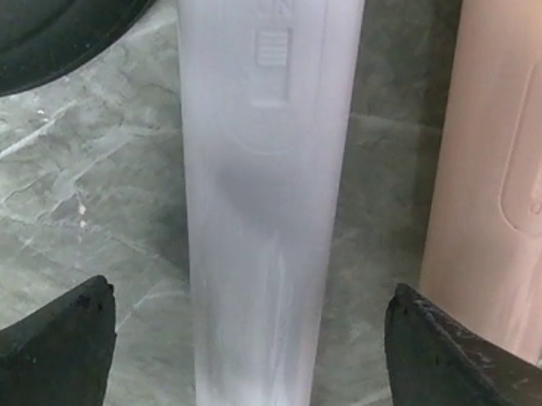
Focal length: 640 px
What depth does the camera see the surface at (52, 15) at? Approximately 12.5 centimeters.
What depth does the camera see the surface at (398, 249) at? Approximately 17.1 centimeters.
What depth does the camera see the surface at (6, 9) at? Approximately 12.4 centimeters.
What depth does the camera see the surface at (421, 405) at? Approximately 11.0 centimeters.
What depth does the camera see the surface at (399, 261) at? Approximately 17.3 centimeters.
What depth does the camera see the surface at (454, 225) at? Approximately 13.7 centimeters.
